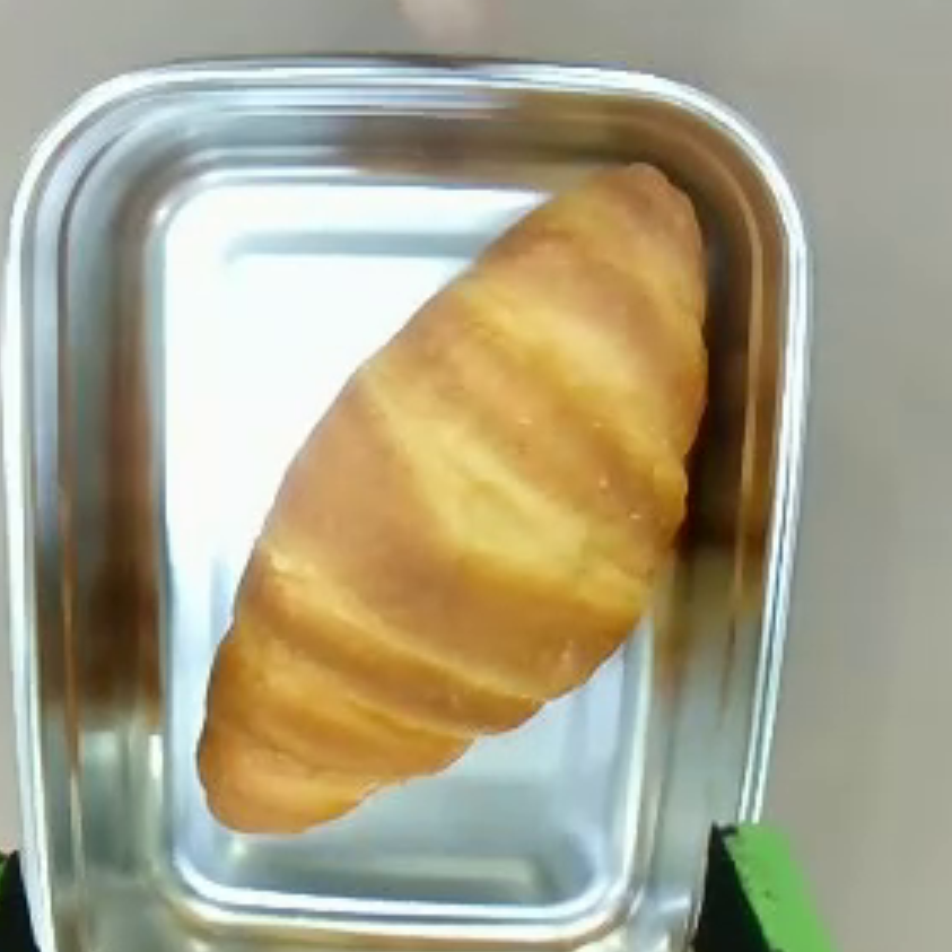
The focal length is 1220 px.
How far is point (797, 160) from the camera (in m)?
0.22
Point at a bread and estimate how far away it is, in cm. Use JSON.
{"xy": [469, 547], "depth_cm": 19.9}
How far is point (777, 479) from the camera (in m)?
0.19
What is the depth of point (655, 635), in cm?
24.2
